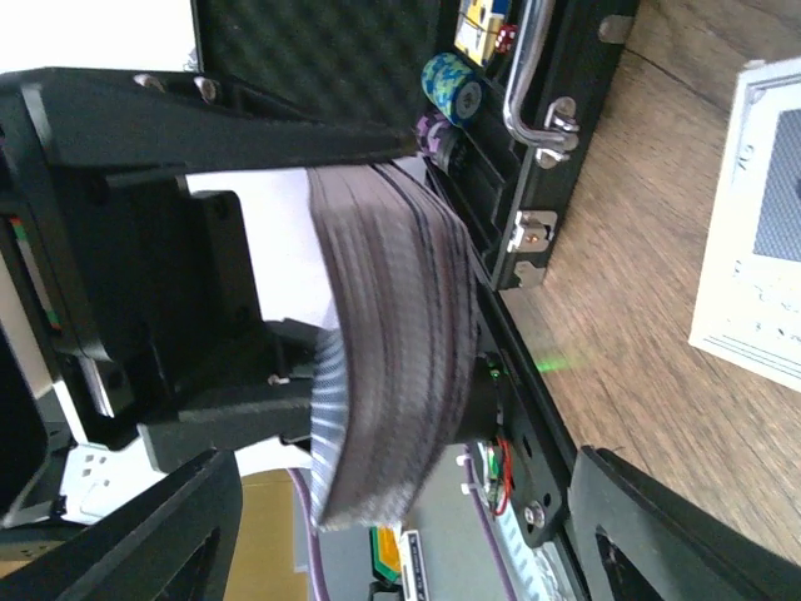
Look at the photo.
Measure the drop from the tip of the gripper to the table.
0.13 m.
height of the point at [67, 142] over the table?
0.20 m.
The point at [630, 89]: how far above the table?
0.00 m.
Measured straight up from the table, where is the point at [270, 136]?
0.16 m.
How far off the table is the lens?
0.15 m.
